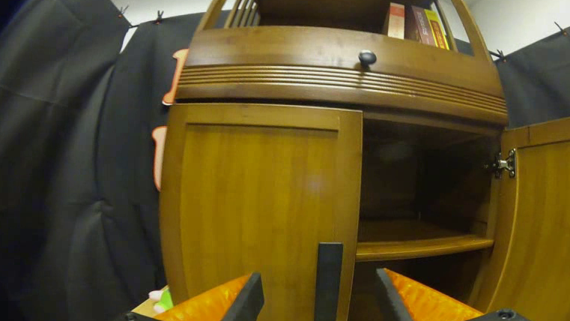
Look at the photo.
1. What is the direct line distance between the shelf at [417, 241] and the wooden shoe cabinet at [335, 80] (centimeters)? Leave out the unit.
32
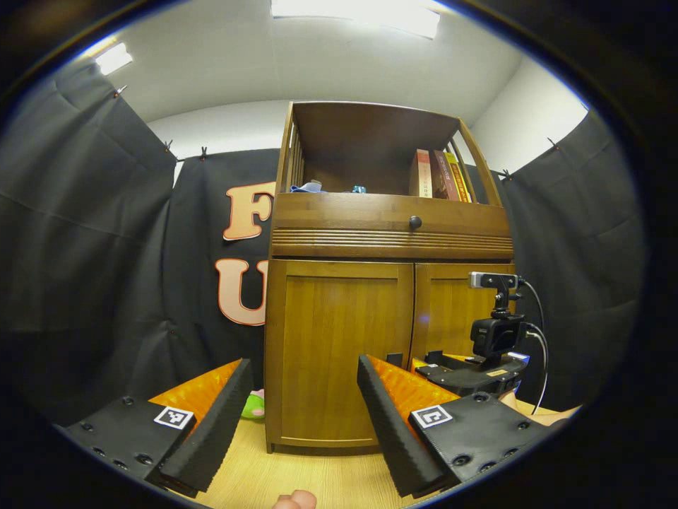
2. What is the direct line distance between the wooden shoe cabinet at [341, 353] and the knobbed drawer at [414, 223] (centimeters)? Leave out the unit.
32
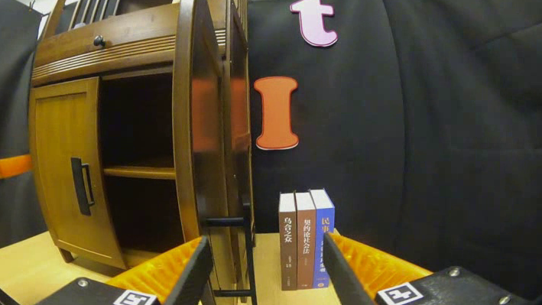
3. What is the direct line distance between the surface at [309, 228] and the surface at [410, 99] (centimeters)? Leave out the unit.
76
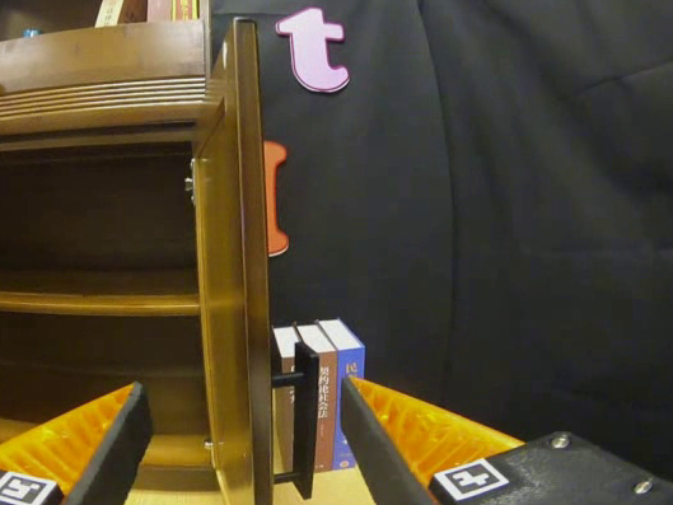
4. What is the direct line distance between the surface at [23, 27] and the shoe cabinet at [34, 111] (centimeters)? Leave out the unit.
61
